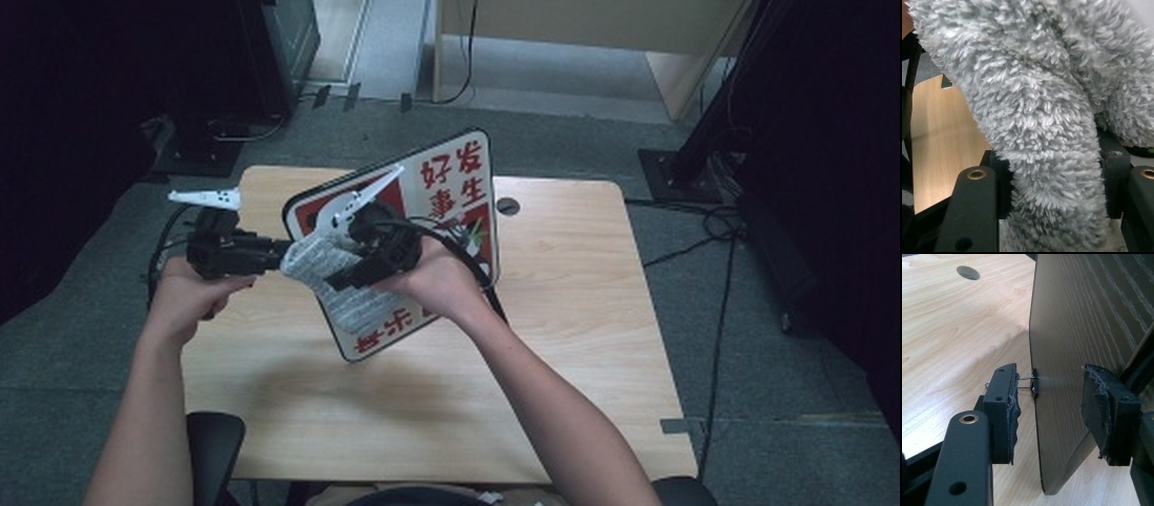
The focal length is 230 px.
- What's the z-distance of the grey fluffy cloth @ (x=1046, y=105) from the camera? Answer in a sentence.
- The camera's distance to the grey fluffy cloth @ (x=1046, y=105) comes out to 71 millimetres.
- From where the camera is, is point (x=1006, y=200) the more distant one compared to point (x=956, y=138)? Yes or no?
- no
- How far are point (x=1006, y=200) and the grey fluffy cloth @ (x=1046, y=105) from each other? Answer in a sentence.
- The real-world distance between point (x=1006, y=200) and the grey fluffy cloth @ (x=1046, y=105) is approximately 37 millimetres.
- Say whether point (x=1061, y=59) is located less than 40 millimetres from the camera that shot this. Yes or no?
- no
- Distance of point (x=975, y=175) from the lens? Answer in a sentence.
- The depth of point (x=975, y=175) is 75 millimetres.
- Give the depth of point (x=1135, y=124) relative to the camera. Answer in a sentence.
- The photo places point (x=1135, y=124) at a depth of 78 millimetres.
- Compute the depth of point (x=1133, y=98) in camera coordinates. Answer in a sentence.
- From the look of it, point (x=1133, y=98) is 75 millimetres from the camera.
- What distance separates point (x=1073, y=17) from the camera? Answer in a sentence.
- The range from the camera to point (x=1073, y=17) is 67 millimetres.
